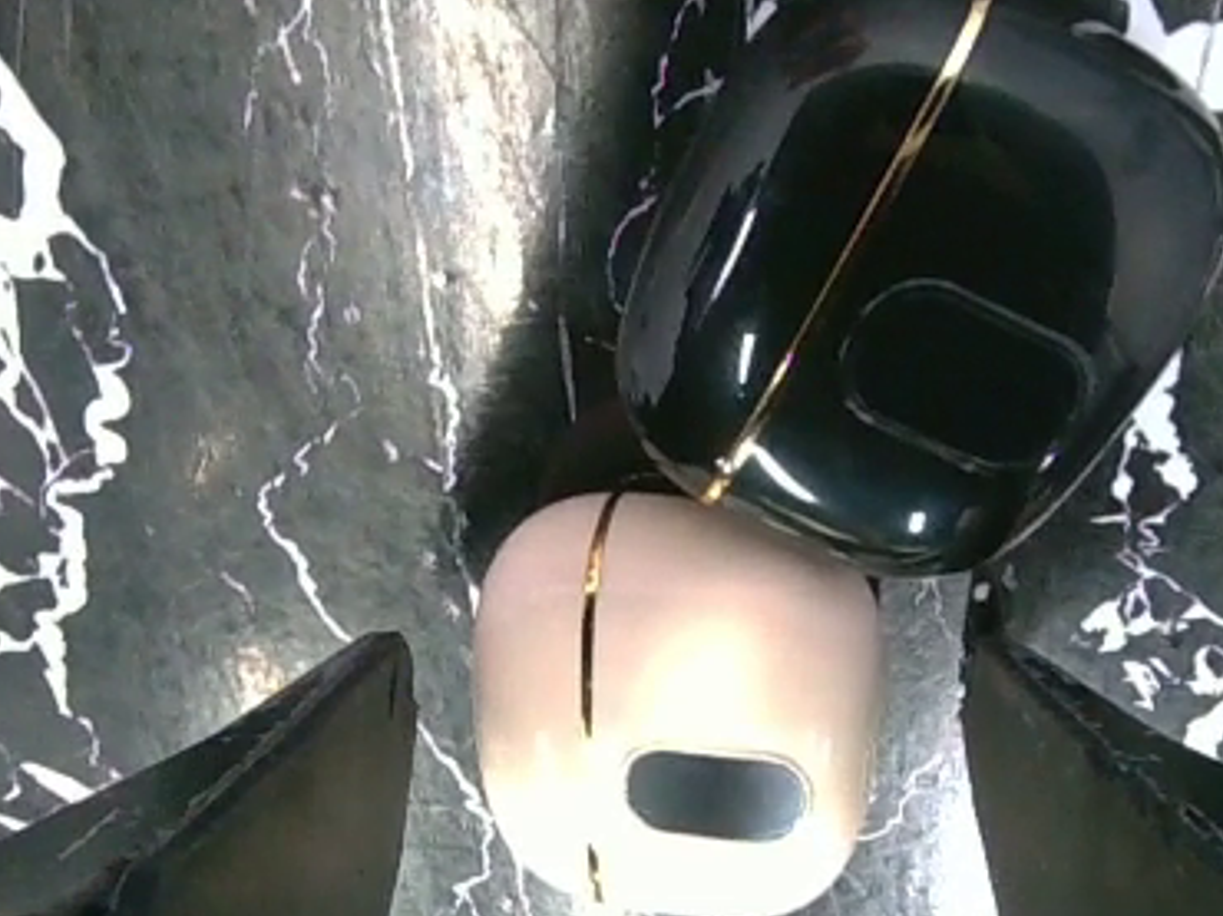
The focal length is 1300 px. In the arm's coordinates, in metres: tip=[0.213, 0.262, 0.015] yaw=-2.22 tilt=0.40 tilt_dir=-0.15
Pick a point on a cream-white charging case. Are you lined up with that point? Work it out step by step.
Cream-white charging case: pixel (682, 749)
Spot straight below the gripper: (678, 668)
Gap right in the picture ~ 0.005 m
Gap up in the picture ~ 0.008 m (measured parallel to the ground, though from here the point appears below the landing spot)
Picture right, in the arm's axes = (cos(yaw), sin(yaw)) = (cos(-2.22), sin(-2.22)) = (-0.605, -0.797)
Picture up, in the arm's axes = (-sin(yaw), cos(yaw)) = (0.797, -0.605)
Move = gap right * picture right + gap up * picture up = 0.005 * (-0.605, -0.797) + 0.008 * (0.797, -0.605) = (0.003, -0.009) m
Target = tip + move = (0.213, 0.262) + (0.003, -0.009) = (0.216, 0.253) m
Length of the move = sqrt(0.003**2 + (-0.009)**2) = 0.009 m
Lined up (within 0.02 m)? 0.009 < 0.02, so yes
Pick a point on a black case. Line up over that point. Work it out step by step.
Black case: pixel (933, 302)
Spot straight below the gripper: (678, 668)
Gap right in the picture ~ 0.026 m
Gap up in the picture ~ 0.052 m
Picture right, in the arm's axes = (cos(yaw), sin(yaw)) = (cos(-2.22), sin(-2.22)) = (-0.605, -0.797)
Picture up, in the arm's axes = (-sin(yaw), cos(yaw)) = (0.797, -0.605)
Move = gap right * picture right + gap up * picture up = 0.026 * (-0.605, -0.797) + 0.052 * (0.797, -0.605) = (0.026, -0.052) m
Target = tip + move = (0.213, 0.262) + (0.026, -0.052) = (0.239, 0.210) m
Length of the move = sqrt(0.026**2 + (-0.052)**2) = 0.058 m
Lined up before the move (within 0.02 m)? 0.058 >= 0.02, so no
